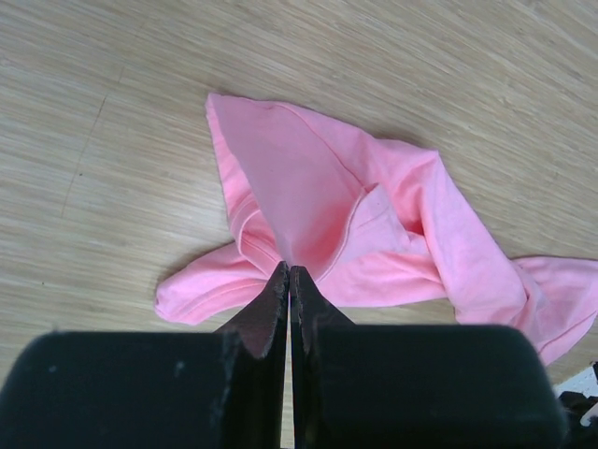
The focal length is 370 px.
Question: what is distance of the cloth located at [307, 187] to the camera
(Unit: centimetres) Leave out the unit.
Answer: 30.4

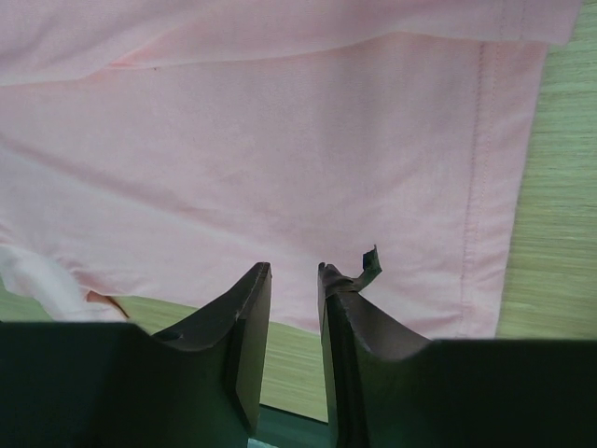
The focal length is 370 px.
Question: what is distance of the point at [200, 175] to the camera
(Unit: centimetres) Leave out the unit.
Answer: 25.1

